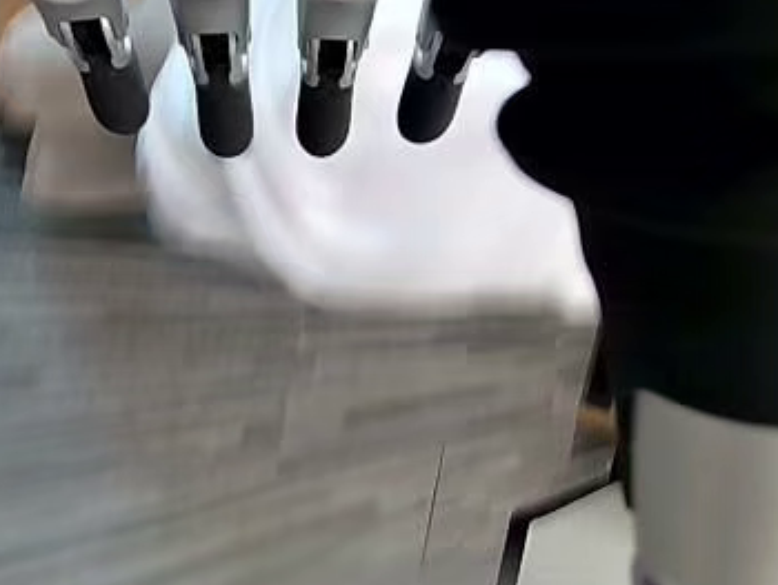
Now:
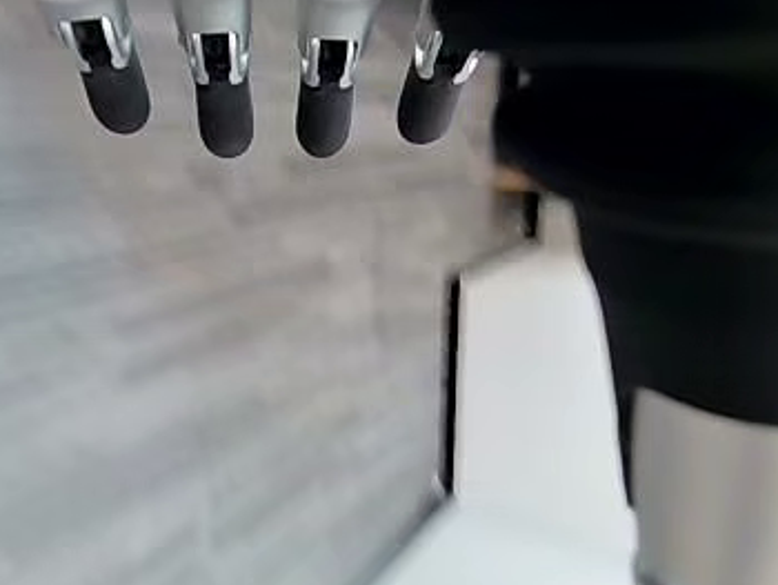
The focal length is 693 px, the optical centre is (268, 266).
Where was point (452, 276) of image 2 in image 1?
[519, 519]
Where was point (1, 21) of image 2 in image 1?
[82, 314]
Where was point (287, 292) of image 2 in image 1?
[326, 539]
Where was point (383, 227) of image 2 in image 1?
[447, 469]
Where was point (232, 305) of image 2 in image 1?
[262, 557]
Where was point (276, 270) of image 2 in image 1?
[318, 519]
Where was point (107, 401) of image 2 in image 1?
out of view
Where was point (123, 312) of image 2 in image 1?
[146, 569]
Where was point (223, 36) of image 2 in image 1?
on the gripper
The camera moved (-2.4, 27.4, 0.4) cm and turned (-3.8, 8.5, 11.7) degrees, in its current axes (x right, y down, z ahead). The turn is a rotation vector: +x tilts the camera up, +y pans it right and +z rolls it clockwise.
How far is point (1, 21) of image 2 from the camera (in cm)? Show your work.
Same point in image 1: (82, 314)
Lens distortion: small
Without the rotation = (82, 314) rotated by (3.8, -8.5, -11.7) degrees = (-22, 319)
Shift in y = 319 - 21 = 298 px
Pixels from centre = 319 - 266 = 53 px
Depth = (focal length × move down - pixels from centre × move ahead) / shift = (693 × 27.4 - 53 × 0.4) / 298 = (18988.2 - 21.2) / 298 = 18967 / 298 = 63.6 cm
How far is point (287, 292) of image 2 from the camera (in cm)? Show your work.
Same point in image 1: (326, 539)
Lens distortion: small
Without the rotation = (326, 539) rotated by (3.8, -8.5, -11.7) degrees = (272, 479)
Shift in y = 479 - 292 = 187 px
Pixels from centre = 479 - 266 = 213 px
Depth = (focal length × move down - pixels from centre × move ahead) / shift = (693 × 27.4 - 213 × 0.4) / 187 = (18988.2 - 85.2) / 187 = 18903 / 187 = 101.1 cm
